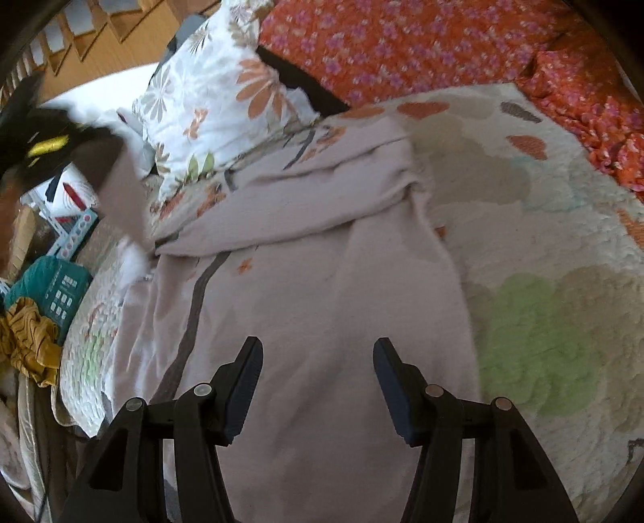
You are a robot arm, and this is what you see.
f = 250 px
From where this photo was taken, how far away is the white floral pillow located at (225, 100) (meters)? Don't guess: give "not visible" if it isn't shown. Approximately 0.373 m.
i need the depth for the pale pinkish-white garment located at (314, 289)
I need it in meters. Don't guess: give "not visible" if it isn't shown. Approximately 0.171 m.
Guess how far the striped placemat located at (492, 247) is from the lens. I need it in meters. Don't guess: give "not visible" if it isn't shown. not visible
